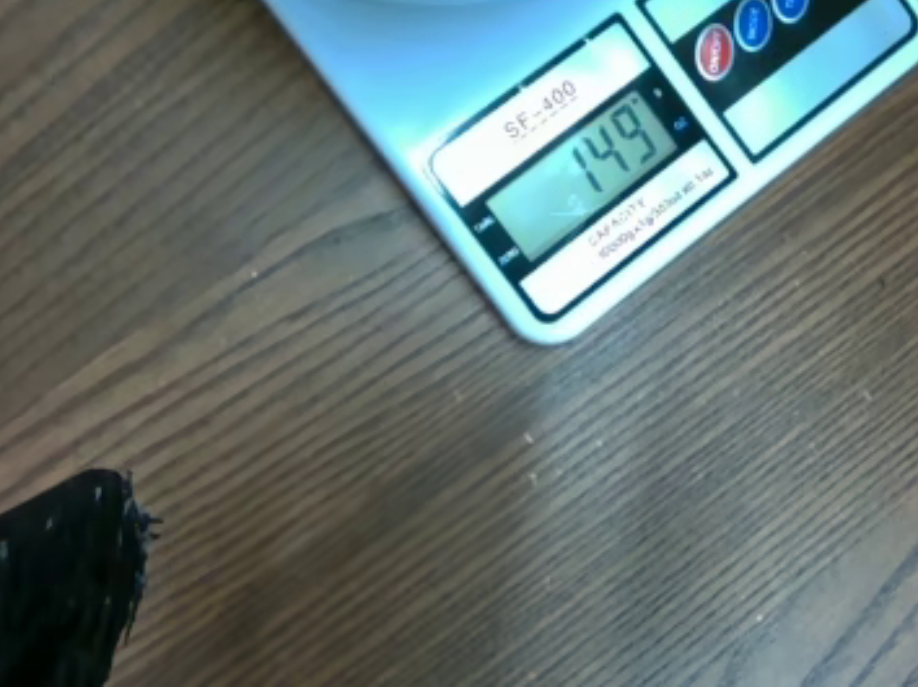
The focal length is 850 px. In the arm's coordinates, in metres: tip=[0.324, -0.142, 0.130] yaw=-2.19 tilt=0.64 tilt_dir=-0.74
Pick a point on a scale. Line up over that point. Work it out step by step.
Scale: at (613, 143)
Going straight down, the gripper lands at: (506, 433)
Offset right in the image ≈ 0.027 m
Offset up in the image ≈ 0.078 m
Image right, in the arm's axes = (cos(yaw), sin(yaw)) = (cos(-2.19), sin(-2.19)) = (-0.580, -0.814)
Image up, in the arm's axes = (-sin(yaw), cos(yaw)) = (0.814, -0.580)
Move = offset right × image right + offset up × image up = 0.027 × (-0.580, -0.814) + 0.078 × (0.814, -0.580) = (0.048, -0.067) m
Target = tip + move = (0.324, -0.142) + (0.048, -0.067) = (0.372, -0.209) m
Length of the move = √(0.048² + (-0.067)²) = 0.082 m
Lined up before the move (within 0.02 m)? 0.082 ≥ 0.02, so no
